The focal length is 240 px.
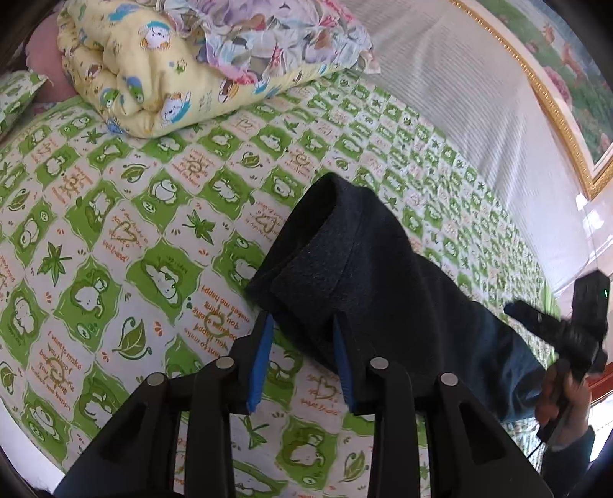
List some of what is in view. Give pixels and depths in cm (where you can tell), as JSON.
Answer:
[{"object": "green-and-white patterned bedsheet", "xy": [114, 238], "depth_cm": 11.8}, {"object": "striped white headboard cushion", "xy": [459, 100], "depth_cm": 36.0}, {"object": "floral pillow", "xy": [276, 34]}, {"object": "folded yellow cartoon quilt", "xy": [145, 77]}, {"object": "gold-framed painting", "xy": [555, 77]}]

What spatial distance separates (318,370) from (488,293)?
14.79 inches

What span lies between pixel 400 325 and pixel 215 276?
127mm

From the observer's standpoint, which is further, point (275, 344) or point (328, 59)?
point (328, 59)

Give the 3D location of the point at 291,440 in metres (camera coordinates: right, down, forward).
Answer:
(-0.006, 0.107, 0.109)

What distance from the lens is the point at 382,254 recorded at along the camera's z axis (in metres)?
0.161

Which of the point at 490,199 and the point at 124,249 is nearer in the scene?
the point at 124,249

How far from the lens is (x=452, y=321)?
19.3 cm

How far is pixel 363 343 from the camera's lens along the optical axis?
0.093 metres

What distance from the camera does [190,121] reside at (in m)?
0.182

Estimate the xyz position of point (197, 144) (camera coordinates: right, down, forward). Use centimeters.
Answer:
(-10.1, -11.0, 19.4)

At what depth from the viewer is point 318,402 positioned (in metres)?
0.129

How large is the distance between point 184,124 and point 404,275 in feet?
0.762

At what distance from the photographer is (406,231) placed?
272mm

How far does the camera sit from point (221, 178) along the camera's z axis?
18.8 centimetres

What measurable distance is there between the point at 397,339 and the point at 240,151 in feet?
0.712

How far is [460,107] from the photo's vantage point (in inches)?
14.67

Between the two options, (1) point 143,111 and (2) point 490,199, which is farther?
(2) point 490,199
